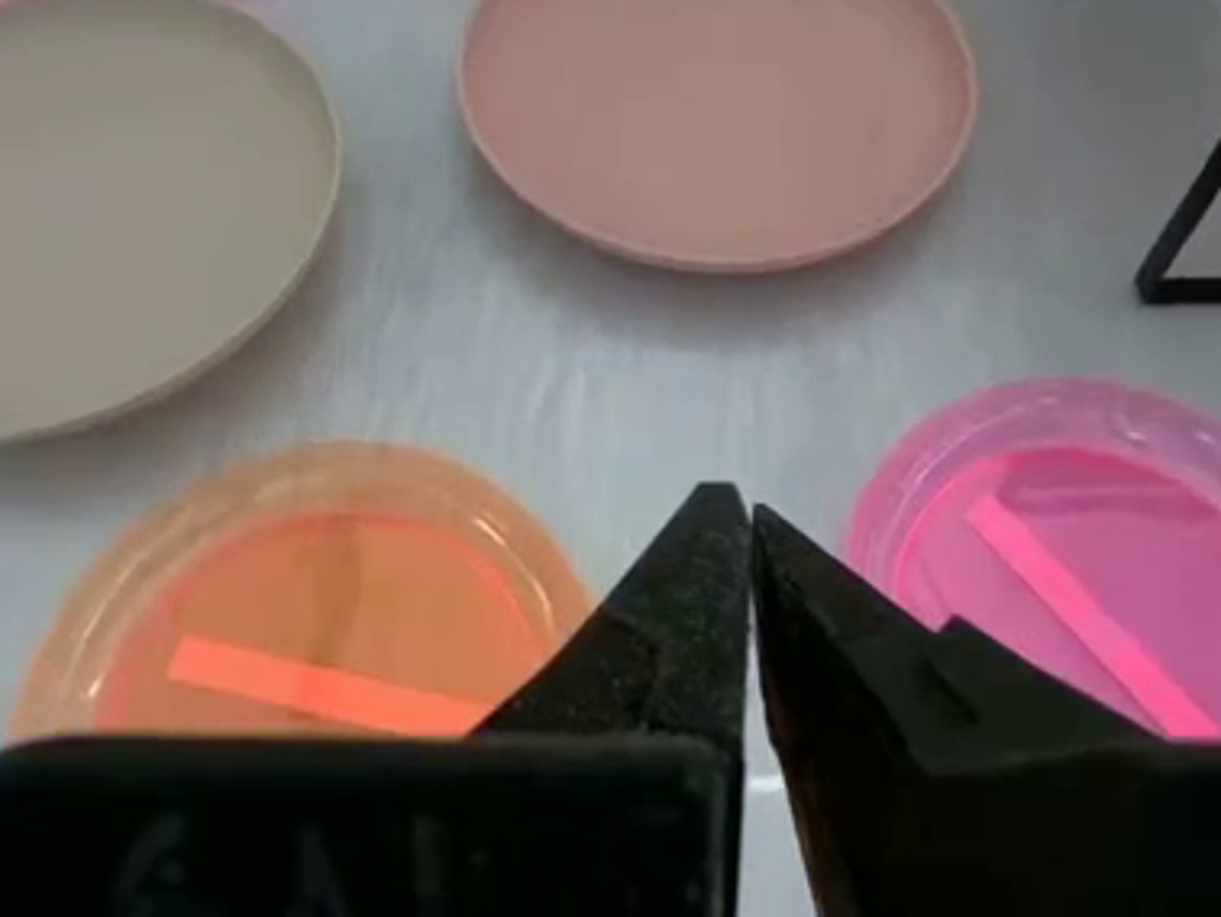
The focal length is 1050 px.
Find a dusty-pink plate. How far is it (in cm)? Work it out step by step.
Location: (721, 66)
Endpoints: (460, 85), (973, 85)
Size in the image = 973 - 460 = 513 px
True size ≈ 19.0 cm
Distance from the camera = focal length * true size / size in the image = 1050 * 19.0 / 513 = 38.9 cm
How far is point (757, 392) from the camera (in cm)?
34.1
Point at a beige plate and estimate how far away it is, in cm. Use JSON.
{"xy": [37, 208], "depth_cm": 36.6}
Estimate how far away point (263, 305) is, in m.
0.320
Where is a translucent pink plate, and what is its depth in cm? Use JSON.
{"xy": [1080, 518], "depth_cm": 31.6}
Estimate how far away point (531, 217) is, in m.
0.380
